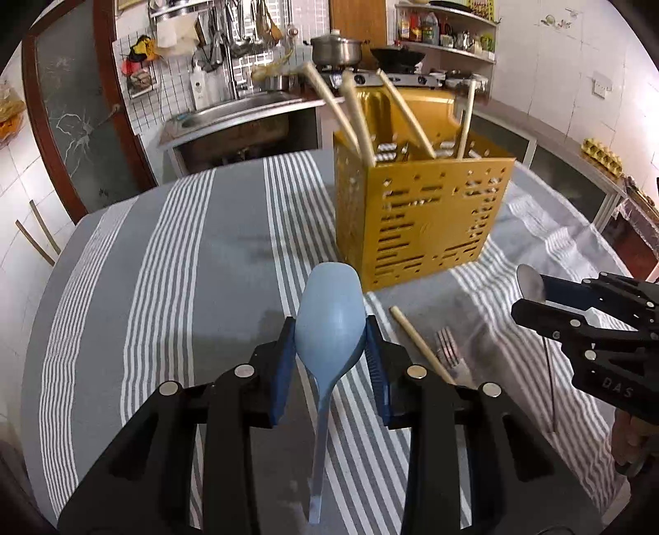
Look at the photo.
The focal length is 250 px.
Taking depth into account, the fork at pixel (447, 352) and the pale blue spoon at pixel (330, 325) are 14 cm apart.
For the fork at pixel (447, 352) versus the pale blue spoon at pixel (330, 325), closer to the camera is the pale blue spoon.
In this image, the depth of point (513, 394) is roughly 15 cm.
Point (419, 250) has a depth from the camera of 21 cm.
